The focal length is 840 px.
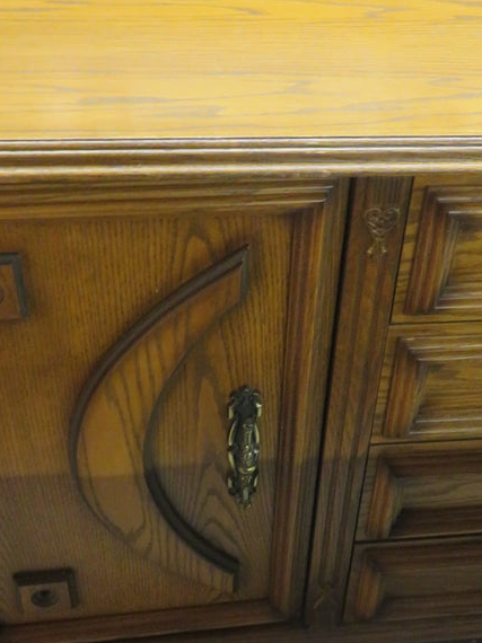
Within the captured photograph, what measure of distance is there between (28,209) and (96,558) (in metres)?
0.46

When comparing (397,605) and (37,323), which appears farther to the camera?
(397,605)

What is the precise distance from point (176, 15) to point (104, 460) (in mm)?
456

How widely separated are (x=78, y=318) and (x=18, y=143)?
0.18m

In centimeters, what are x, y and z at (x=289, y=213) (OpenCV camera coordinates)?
(4, -9, 72)

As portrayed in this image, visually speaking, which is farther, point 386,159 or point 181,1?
point 181,1

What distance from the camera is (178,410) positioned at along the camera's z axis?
846mm

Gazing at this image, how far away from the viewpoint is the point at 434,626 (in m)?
1.07

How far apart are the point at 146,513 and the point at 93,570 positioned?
0.38ft

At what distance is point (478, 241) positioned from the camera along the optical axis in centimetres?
75

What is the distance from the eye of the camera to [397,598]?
104 cm

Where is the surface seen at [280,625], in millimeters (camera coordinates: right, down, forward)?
(50, 388, 1054)

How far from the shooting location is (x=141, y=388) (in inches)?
32.1

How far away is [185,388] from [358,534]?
0.30m

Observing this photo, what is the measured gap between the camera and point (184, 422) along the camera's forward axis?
86 centimetres

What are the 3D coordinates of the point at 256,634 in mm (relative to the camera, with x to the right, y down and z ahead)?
(20, 398, 1048)

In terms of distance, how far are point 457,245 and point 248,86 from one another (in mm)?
231

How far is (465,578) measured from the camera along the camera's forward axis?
102cm

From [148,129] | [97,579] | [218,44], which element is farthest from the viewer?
[97,579]

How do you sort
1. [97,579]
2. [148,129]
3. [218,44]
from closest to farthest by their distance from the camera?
[148,129]
[218,44]
[97,579]

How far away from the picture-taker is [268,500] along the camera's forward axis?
3.07 ft

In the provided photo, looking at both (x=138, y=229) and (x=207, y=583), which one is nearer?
(x=138, y=229)

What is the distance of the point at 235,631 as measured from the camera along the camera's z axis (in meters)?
1.05
